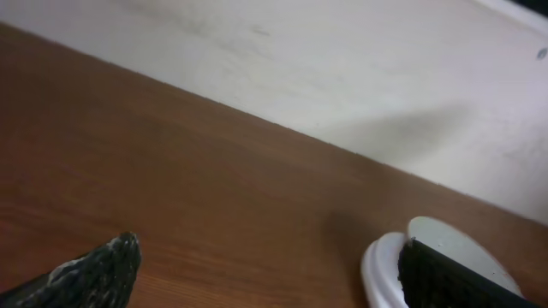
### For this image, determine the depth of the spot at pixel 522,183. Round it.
About 69cm from the camera.

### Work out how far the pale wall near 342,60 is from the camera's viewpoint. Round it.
It's 57cm away.

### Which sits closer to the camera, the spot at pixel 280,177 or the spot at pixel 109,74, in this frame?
the spot at pixel 280,177

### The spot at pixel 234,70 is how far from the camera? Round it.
It's roughly 59cm from the lens.

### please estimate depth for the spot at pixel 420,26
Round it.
Roughly 53cm.

